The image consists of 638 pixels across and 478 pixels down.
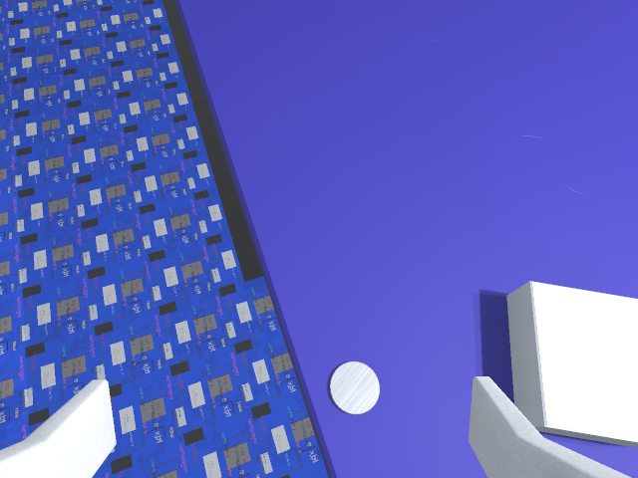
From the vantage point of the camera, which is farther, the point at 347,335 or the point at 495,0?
the point at 495,0

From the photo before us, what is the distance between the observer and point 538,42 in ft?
1.029

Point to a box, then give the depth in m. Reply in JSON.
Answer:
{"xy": [575, 361], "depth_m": 0.175}

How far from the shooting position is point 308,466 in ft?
3.110

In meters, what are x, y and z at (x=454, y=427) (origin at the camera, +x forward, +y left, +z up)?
(0.182, -0.063, -0.088)

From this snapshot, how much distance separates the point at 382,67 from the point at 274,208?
14.4 cm

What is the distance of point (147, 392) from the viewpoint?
996 mm

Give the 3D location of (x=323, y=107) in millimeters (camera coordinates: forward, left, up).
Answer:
(267, -3, 90)

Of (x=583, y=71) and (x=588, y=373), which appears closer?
(x=588, y=373)

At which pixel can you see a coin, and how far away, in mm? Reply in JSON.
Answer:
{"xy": [354, 387], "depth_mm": 185}

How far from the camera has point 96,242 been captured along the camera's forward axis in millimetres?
1169

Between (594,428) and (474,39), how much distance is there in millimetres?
279

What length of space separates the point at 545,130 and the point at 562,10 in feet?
0.482

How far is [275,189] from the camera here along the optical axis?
23.4 centimetres

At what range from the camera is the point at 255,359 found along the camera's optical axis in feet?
3.445

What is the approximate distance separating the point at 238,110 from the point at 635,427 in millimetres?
267

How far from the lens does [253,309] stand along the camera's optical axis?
1.112 meters

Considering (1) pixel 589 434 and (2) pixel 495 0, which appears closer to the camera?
(1) pixel 589 434

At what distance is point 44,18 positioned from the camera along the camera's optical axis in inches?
62.49
